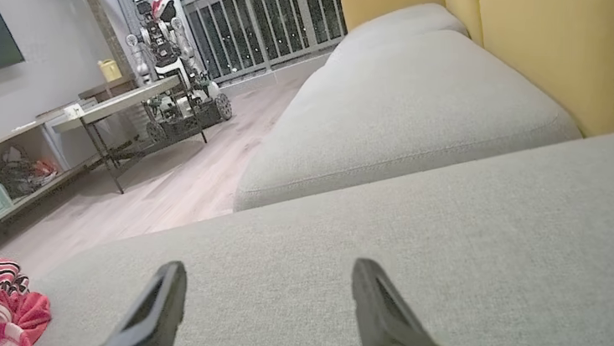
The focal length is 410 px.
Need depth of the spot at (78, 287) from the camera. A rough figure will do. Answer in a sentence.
As far as I can tell, the spot at (78, 287) is 47 centimetres from the camera.
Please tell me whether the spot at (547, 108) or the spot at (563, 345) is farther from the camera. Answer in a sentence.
Of the spot at (547, 108) and the spot at (563, 345), the camera is farther from the spot at (547, 108).
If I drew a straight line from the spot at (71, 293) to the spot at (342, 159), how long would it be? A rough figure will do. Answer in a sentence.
The vector from the spot at (71, 293) to the spot at (342, 159) has a length of 46 centimetres.
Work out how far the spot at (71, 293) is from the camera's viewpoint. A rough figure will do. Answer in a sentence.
The depth at the spot at (71, 293) is 46 centimetres.
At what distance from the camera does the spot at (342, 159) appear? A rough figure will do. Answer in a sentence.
Looking through the camera, the spot at (342, 159) is about 71 centimetres away.
